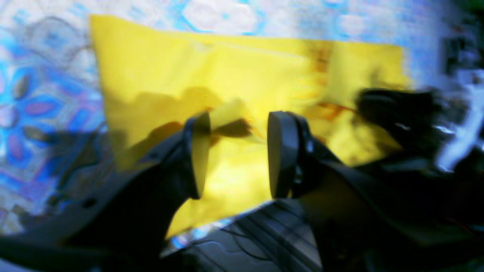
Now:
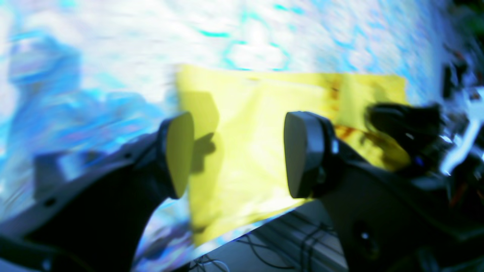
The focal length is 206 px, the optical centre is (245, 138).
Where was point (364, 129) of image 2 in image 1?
[356, 109]
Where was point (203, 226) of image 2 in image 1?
hidden
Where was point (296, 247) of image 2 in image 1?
[273, 239]
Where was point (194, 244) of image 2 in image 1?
hidden
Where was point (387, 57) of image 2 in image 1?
[385, 24]
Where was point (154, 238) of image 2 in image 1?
hidden
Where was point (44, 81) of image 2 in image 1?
out of view
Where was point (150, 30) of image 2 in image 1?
out of view
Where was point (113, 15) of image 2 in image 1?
out of view
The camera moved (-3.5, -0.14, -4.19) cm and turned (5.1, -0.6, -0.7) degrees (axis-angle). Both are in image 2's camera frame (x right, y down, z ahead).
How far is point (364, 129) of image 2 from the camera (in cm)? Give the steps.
In image 1: (356, 109)
Lens distortion: small
Without the rotation = (356, 109) rotated by (-5.1, 0.6, 0.7) degrees = (358, 129)
Shift in x = 358 - 364 = -6 px, too small to triangulate
Depth by eye ≈ 35.2 cm
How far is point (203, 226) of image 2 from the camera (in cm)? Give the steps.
In image 1: hidden, so can't triangulate
Depth by eye ≈ 21.8 cm
